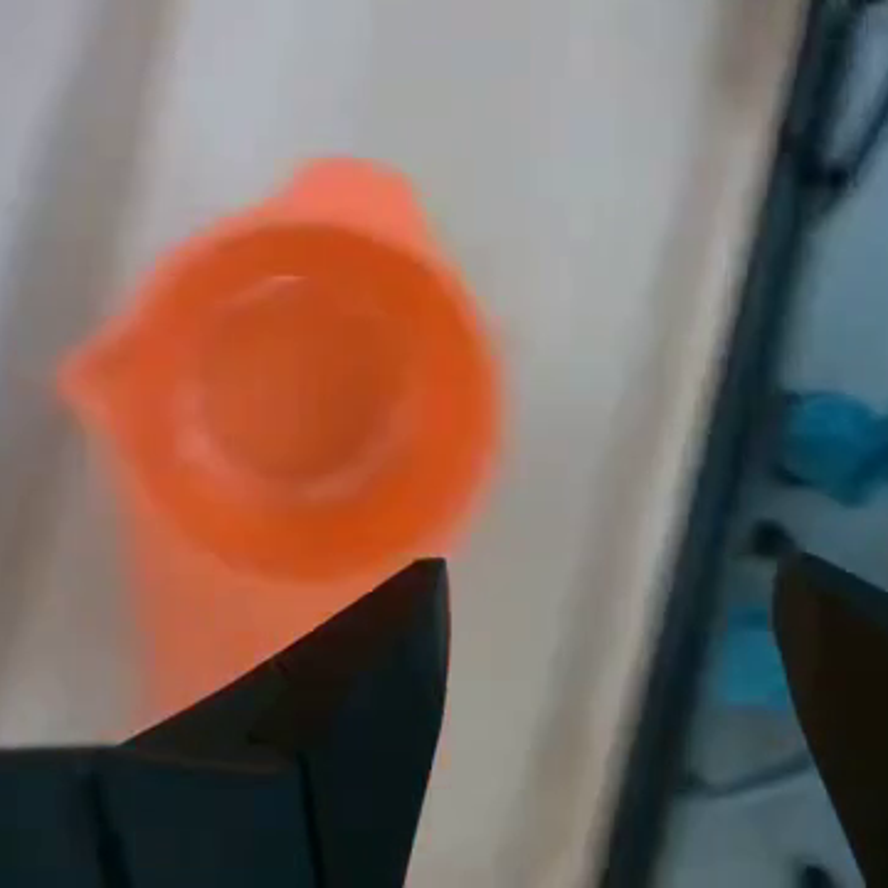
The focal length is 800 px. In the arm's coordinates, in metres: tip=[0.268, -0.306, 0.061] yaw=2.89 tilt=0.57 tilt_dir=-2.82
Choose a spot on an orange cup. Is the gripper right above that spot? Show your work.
Orange cup: pixel (279, 393)
Going straight down, the gripper lands at: (439, 529)
Gap right in the picture ≈ -0.035 m
Gap up in the picture ≈ 0.028 m
Picture right, in the arm's axes = (cos(yaw), sin(yaw)) = (cos(2.89), sin(2.89)) = (-0.969, 0.249)
Picture up, in the arm's axes = (-sin(yaw), cos(yaw)) = (-0.249, -0.969)
Move = gap right × picture right + gap up × picture up = -0.035 × (-0.969, 0.249) + 0.028 × (-0.249, -0.969) = (0.027, -0.036) m
Target = tip + move = (0.268, -0.306) + (0.027, -0.036) = (0.295, -0.342) m
Distance to move = √(0.027² + (-0.036)²) = 0.045 m
Lined up (within 0.02 m)? 0.045 ≥ 0.02, so no
